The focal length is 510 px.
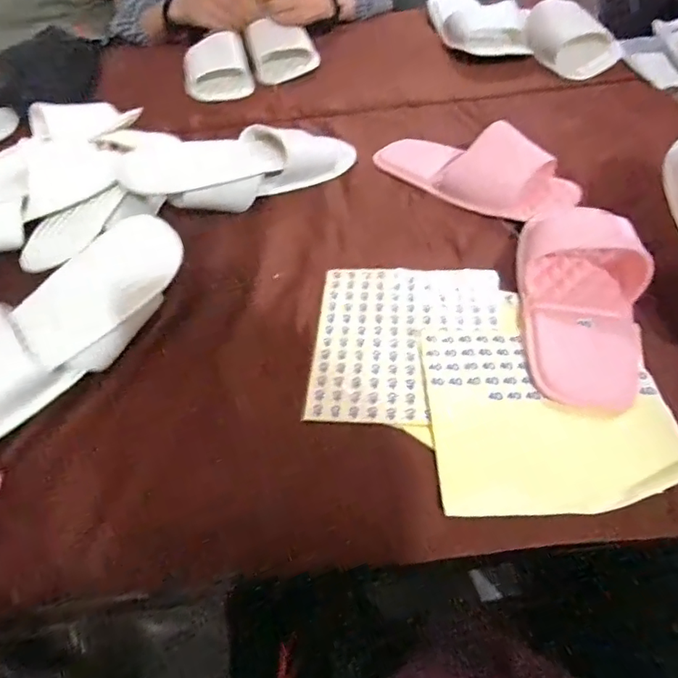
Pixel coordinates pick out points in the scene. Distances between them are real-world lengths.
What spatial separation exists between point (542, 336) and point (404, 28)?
74.2cm

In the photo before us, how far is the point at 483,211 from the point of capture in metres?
0.54

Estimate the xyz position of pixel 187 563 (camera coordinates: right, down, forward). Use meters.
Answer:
(-0.118, 0.176, 0.404)

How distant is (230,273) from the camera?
1.668 ft

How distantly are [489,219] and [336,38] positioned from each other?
57.2 cm

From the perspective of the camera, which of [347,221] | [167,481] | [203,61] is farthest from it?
[203,61]

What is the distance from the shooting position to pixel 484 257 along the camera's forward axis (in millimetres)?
509

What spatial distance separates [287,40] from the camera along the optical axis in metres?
0.80

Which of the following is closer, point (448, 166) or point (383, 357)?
point (383, 357)

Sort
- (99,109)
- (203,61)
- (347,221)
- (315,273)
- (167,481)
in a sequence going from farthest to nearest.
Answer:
(203,61), (99,109), (347,221), (315,273), (167,481)

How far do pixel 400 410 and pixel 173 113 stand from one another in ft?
2.20

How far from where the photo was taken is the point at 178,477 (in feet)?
1.38

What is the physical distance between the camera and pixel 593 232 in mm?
480

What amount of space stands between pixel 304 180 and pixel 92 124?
27.4 cm

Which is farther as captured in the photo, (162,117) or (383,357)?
(162,117)

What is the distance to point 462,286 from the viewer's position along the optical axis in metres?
0.47

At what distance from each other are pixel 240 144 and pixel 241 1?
0.42 meters

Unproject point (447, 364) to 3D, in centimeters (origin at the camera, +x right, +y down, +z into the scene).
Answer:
(8.6, 2.0, 41.0)

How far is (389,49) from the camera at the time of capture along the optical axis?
871mm

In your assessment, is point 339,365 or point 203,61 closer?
point 339,365

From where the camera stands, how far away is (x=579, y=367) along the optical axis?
398 mm

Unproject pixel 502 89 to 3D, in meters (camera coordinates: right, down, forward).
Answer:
(0.247, -0.376, 0.771)

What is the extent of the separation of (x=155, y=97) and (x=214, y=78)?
12.7 centimetres
